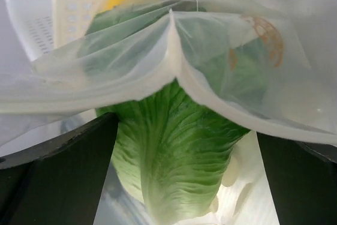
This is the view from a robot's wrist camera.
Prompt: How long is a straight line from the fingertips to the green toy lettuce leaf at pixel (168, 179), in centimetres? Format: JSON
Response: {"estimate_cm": 3.9}

